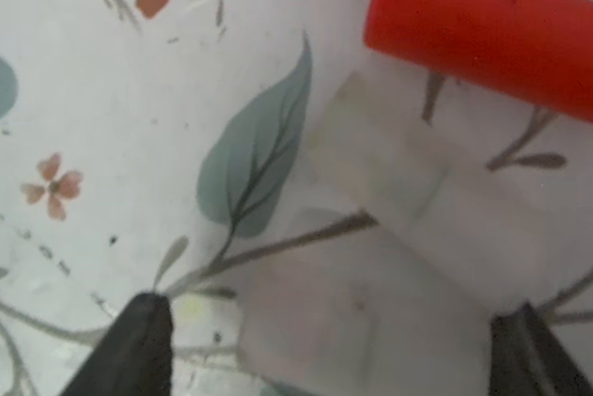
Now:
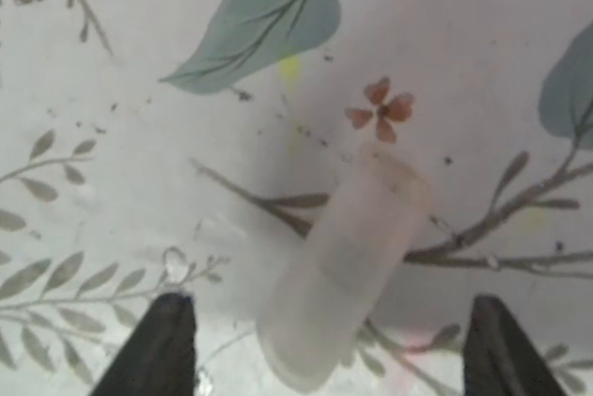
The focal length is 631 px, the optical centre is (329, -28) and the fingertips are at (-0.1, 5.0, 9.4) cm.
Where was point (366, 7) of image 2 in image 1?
[39, 83]
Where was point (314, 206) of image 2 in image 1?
out of view
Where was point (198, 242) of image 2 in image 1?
out of view
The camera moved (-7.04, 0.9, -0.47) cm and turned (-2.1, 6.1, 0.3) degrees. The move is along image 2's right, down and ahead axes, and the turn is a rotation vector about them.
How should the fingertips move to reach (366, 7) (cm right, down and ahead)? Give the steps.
In image 1: (39, 83)
Lens distortion: small
Corrected for the turn = (39, 83) rotated by (2.1, -6.1, -0.3) degrees = (-44, 67)
Parallax in x = -44 - 366 = -410 px
Pixels from centre = -44 - 329 = -373 px
Depth = (focal length × move right - pixels from centre × move ahead) / parallax = (631 × (-7.04) - (-373) × (-0.47)) / (-410) = (-4442.24 - 175.31) / (-410) = -4617.55 / (-410) = 11.3 cm
Right of the camera = (x - centre x) × depth / focal length = (366 - 329) × 11.3 / 631 = 0.7 cm
Down from the camera = (y - centre y) × depth / focal length = (7 - (-28)) × 11.3 / 631 = 0.6 cm
Offset = (right, down, depth) - fingertips = (0.7, 0.6, 11.3) - (-0.1, 5.0, 9.4) = (0.8, -4.4, 1.9) cm
Between the fingers? no
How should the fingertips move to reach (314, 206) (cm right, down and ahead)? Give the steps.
In image 1: out of view, so can't triangulate
Depth ≈ 11.4 cm
Right of the camera ≈ -0.3 cm
Down from the camera ≈ 4.0 cm
Offset = (right, down, depth) - fingertips = (-0.3, 4.0, 11.4) - (-0.1, 5.0, 9.4) = (-0.2, -1.0, 2.0) cm
Between the fingers? no
